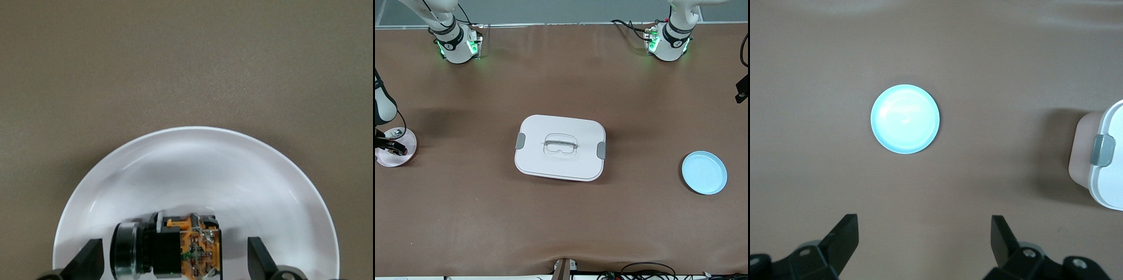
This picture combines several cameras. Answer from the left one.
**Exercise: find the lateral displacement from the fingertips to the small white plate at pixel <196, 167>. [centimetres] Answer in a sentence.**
The horizontal offset in the image from the tool tip to the small white plate at pixel <196, 167> is 1.4 cm right.

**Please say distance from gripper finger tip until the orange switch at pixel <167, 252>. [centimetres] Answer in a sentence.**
The gap from the gripper tips to the orange switch at pixel <167, 252> is around 1.9 cm.

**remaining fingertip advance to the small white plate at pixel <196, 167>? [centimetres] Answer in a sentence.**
Projected onto the approach axis, the distance from the fingertips to the small white plate at pixel <196, 167> comes to 0.7 cm.

